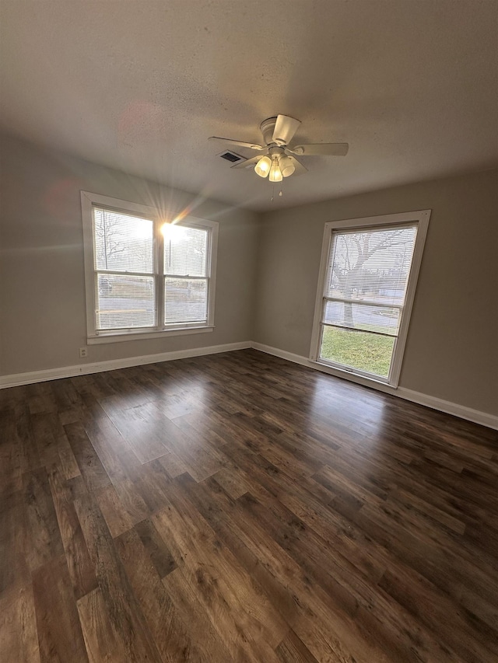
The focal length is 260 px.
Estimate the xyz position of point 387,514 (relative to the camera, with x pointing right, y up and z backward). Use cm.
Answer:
(88, -116, -165)

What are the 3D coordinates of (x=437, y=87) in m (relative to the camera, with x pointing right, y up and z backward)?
(1.17, 1.51, -1.61)

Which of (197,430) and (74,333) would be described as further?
(74,333)

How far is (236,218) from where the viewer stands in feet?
15.3

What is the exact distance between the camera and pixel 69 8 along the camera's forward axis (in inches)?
50.9

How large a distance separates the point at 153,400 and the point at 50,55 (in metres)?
2.77

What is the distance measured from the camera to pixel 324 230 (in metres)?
4.04

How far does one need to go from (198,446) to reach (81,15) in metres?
2.73

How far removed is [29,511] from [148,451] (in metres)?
0.74

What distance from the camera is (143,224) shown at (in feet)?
12.1

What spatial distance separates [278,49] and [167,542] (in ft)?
8.98

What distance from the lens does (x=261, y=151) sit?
7.75 feet

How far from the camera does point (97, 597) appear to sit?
44.1 inches

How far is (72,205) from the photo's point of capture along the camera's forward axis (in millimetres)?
3080

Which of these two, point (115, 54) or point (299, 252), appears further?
point (299, 252)

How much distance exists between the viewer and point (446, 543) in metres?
1.49

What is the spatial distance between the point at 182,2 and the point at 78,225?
2617 millimetres

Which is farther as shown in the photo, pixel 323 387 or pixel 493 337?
pixel 323 387

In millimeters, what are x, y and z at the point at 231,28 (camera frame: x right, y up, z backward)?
(-90, 1553, -1332)

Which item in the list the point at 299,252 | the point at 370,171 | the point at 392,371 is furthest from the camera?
the point at 299,252

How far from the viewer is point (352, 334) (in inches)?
154

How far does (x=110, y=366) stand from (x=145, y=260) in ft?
5.22

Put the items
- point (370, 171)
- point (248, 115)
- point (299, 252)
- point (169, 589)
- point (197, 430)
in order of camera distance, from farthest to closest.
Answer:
point (299, 252)
point (370, 171)
point (197, 430)
point (248, 115)
point (169, 589)
